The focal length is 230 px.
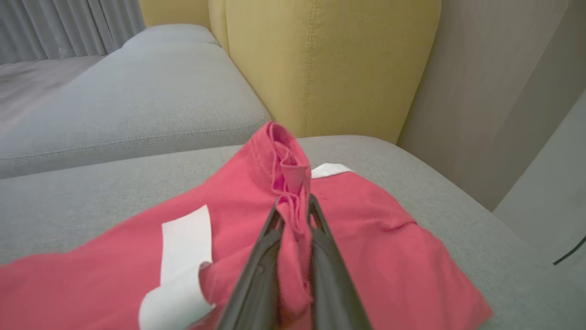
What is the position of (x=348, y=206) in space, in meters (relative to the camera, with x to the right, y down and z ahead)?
(0.045, 0.019, 0.183)

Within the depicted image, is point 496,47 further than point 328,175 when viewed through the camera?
Yes

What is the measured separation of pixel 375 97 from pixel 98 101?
597 mm

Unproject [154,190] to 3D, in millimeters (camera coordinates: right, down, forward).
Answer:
(-150, 8, 241)

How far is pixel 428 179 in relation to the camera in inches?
11.73

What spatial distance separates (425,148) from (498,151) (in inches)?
5.70

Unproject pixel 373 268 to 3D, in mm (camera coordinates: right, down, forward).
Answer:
(51, 55, 145)

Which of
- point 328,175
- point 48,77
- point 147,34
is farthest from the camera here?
point 48,77

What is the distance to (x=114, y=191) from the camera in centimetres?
23.8

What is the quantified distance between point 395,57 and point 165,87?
0.535m

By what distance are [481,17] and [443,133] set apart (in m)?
0.213

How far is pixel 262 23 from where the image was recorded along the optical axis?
56.9cm

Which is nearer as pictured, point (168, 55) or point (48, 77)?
point (168, 55)

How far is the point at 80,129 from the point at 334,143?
1.550 ft

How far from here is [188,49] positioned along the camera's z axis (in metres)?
1.002

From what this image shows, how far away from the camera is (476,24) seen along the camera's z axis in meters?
0.388

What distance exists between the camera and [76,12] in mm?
2321

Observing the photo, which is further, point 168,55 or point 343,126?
point 168,55

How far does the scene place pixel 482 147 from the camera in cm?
42.3

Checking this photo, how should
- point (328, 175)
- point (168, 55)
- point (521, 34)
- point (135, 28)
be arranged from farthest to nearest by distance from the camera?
point (135, 28) → point (168, 55) → point (521, 34) → point (328, 175)

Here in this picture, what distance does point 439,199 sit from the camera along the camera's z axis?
25.4 cm

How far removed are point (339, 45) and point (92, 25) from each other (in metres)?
3.495

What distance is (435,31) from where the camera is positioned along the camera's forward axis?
1.418 ft
